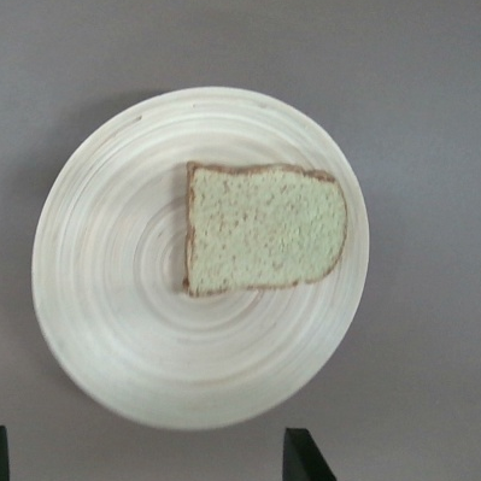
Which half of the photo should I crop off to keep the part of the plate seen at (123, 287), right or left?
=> right
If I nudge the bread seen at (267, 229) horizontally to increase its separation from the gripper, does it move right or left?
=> right
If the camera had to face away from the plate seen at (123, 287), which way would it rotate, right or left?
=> right
